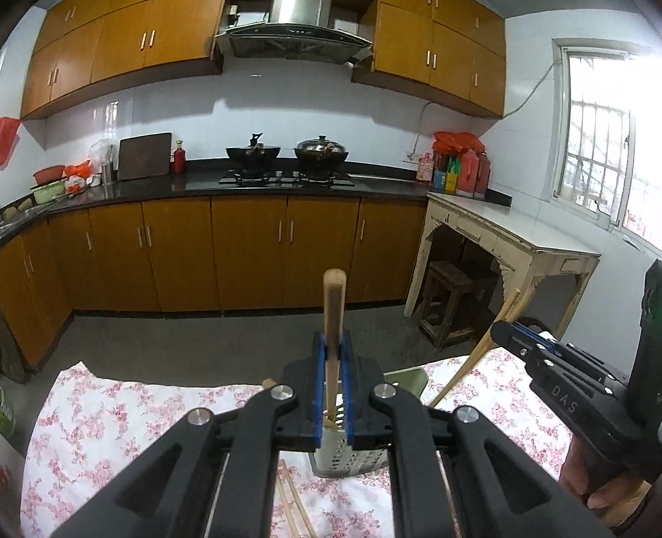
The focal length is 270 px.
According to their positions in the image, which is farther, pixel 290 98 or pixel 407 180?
pixel 407 180

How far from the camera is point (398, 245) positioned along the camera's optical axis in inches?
61.89

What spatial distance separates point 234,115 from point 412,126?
1.309 m

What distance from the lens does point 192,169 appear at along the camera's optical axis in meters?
1.568

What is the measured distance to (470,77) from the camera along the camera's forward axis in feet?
4.372

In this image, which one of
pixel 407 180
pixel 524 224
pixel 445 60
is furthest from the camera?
pixel 407 180

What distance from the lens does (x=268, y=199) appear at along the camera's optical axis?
49.98 inches

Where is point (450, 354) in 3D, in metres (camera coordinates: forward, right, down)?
(1.377, 0.685, 0.487)

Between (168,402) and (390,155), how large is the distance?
6.594ft

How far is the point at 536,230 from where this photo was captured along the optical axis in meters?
1.000

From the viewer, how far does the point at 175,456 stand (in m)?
0.046

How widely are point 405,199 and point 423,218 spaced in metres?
0.180

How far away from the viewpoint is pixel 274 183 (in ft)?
4.304

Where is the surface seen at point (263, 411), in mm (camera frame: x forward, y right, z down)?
(66, -19, 40)

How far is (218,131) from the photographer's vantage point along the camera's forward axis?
1511mm

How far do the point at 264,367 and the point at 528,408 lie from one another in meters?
1.119

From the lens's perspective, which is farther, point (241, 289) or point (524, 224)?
point (241, 289)

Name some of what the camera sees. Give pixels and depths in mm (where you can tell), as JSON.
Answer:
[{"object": "wooden chopstick", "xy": [333, 321]}, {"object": "pale green perforated utensil holder", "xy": [354, 456], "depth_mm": 249}, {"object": "white side table", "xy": [508, 234], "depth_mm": 867}, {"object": "stool", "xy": [446, 295]}, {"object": "floral tablecloth", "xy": [115, 422]}]
